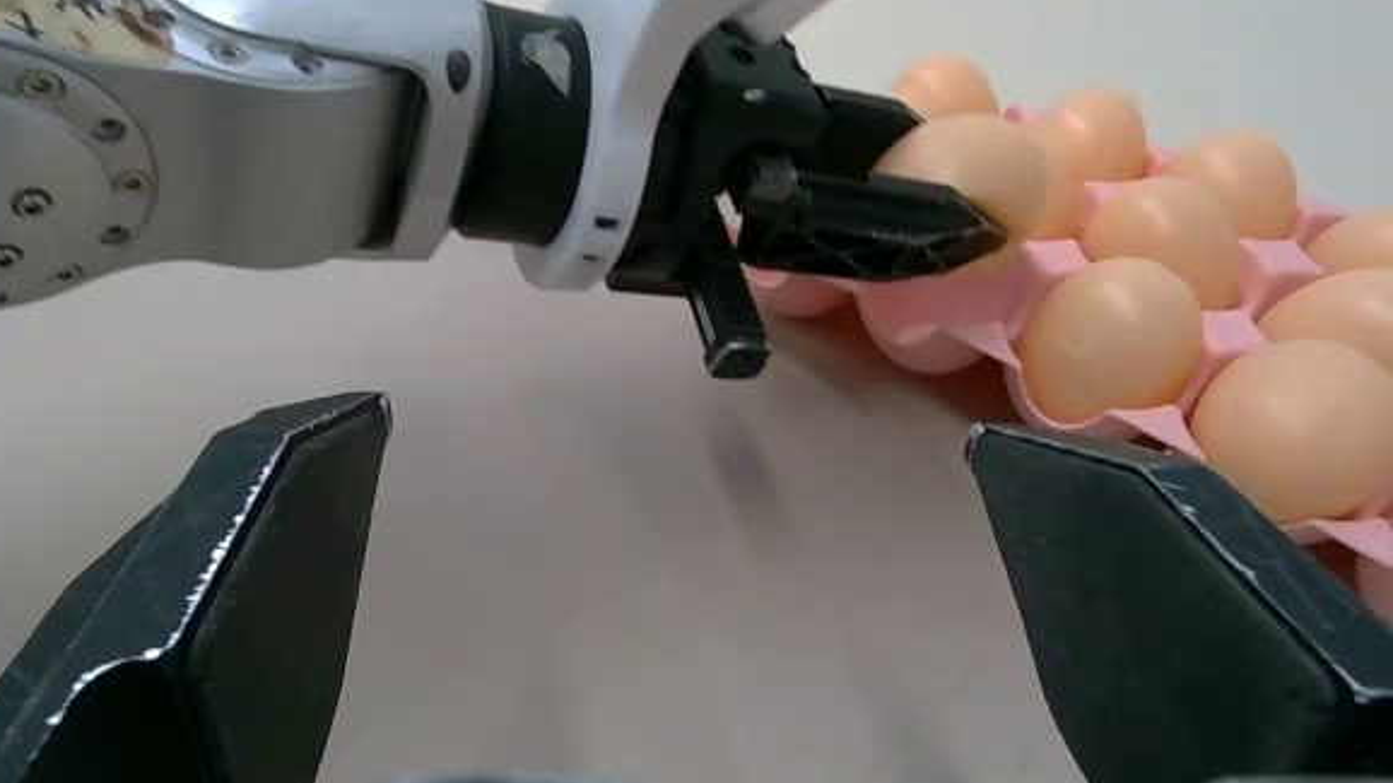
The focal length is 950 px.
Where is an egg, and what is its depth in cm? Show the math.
Pixel: (1292, 425)
Endpoints: (1291, 343), (1291, 521)
Apparent span = 521 − 343 = 178 px
True span ≈ 4.3 cm
Distance = focal length × true span ÷ apparent span = 950 × 4.3 ÷ 178 = 22.9 cm
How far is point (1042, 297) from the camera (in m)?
0.260
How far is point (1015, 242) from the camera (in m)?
0.254
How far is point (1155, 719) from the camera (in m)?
0.073
